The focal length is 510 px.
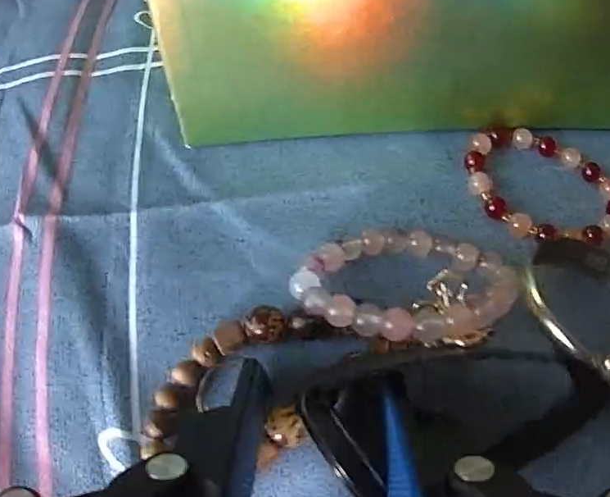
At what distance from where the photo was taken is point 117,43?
21.9cm

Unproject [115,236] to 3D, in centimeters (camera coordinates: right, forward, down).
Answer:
(-6.4, 16.1, -0.4)

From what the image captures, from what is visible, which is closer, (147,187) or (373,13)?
(373,13)

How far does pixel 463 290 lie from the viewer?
0.457ft

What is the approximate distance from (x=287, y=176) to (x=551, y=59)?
102 millimetres

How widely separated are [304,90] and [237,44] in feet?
0.093

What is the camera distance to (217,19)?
0.131 metres

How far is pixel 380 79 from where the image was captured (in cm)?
15.6

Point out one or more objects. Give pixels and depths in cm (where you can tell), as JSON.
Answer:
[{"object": "open green box", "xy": [481, 53], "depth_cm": 14.8}, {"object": "black watch", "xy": [342, 451], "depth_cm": 11.5}, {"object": "red-and-pale bead bracelet", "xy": [481, 160]}, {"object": "wooden bracelet", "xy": [228, 336]}, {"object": "pink bead bracelet", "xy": [342, 307]}]

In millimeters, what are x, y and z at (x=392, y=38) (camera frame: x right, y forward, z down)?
(26, 141, -64)

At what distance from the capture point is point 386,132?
17.9 centimetres

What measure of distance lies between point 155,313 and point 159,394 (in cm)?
2.7

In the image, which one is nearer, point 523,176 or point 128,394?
point 128,394

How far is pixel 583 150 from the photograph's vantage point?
0.581 ft

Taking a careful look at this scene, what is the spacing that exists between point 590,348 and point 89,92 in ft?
0.713

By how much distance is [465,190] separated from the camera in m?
0.167

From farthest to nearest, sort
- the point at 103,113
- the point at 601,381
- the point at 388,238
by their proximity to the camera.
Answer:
the point at 103,113
the point at 388,238
the point at 601,381

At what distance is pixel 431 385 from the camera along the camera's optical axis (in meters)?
0.133
